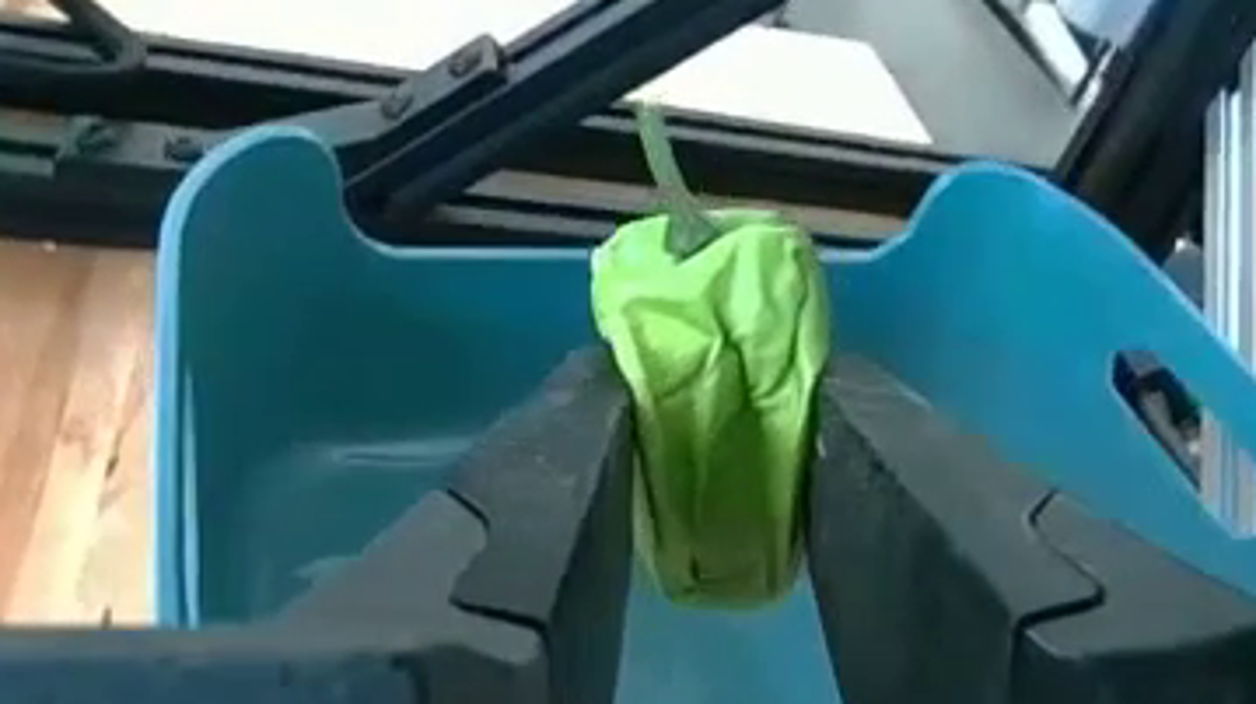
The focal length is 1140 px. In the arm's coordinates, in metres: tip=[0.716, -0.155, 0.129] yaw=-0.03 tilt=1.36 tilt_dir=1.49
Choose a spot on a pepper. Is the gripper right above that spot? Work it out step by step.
Pepper: pixel (711, 401)
Spot straight below the gripper: (727, 405)
Gap right in the image ≈ -0.005 m
Gap up in the image ≈ -0.010 m
Image right, in the arm's axes = (cos(yaw), sin(yaw)) = (cos(-0.03), sin(-0.03)) = (1.000, -0.030)
Image up, in the arm's axes = (-sin(yaw), cos(yaw)) = (0.030, 1.000)
Move = gap right × image right + gap up × image up = -0.005 × (1.000, -0.030) + (-0.010) × (0.030, 1.000) = (-0.005, -0.010) m
New position = tip + move = (0.716, -0.155) + (-0.005, -0.010) = (0.711, -0.165) m
Length of the move = √((-0.005)² + (-0.010)²) = 0.011 m
Lined up (within 0.02 m)? 0.011 < 0.02, so yes
